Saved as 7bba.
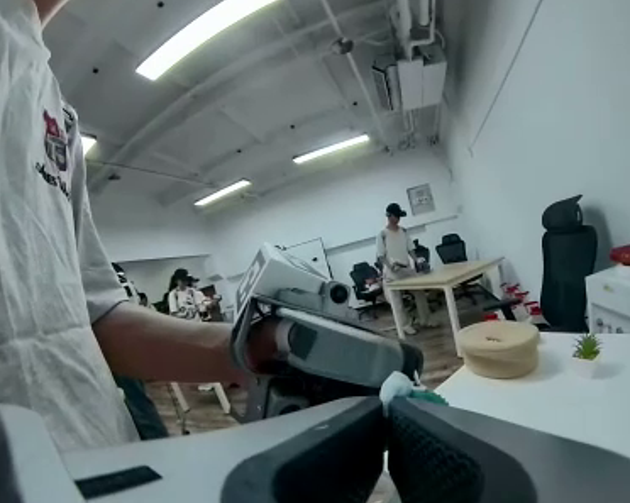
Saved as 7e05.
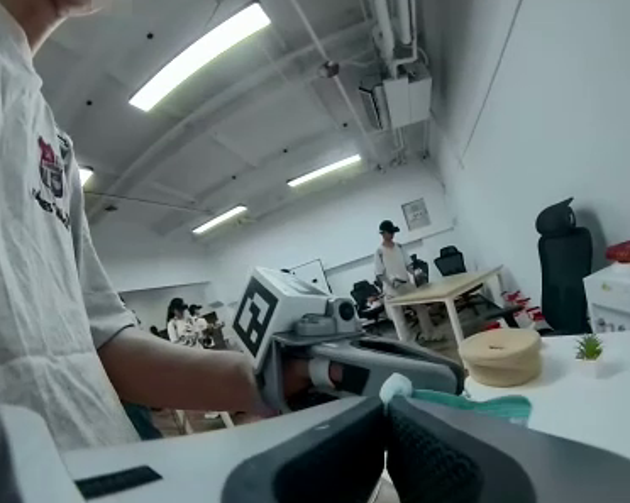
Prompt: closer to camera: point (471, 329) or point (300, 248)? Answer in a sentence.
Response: Point (471, 329) is the nearer one.

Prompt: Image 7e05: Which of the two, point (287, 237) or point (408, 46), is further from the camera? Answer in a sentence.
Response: Point (287, 237) is the more distant one.

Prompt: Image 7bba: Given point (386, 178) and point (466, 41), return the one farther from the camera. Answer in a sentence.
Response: Point (386, 178) sits farther back.

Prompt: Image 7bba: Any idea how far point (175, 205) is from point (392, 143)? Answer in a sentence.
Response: It comes to 4.97 metres.

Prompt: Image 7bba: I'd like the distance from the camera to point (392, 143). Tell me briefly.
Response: Estimated at 4.91 metres.

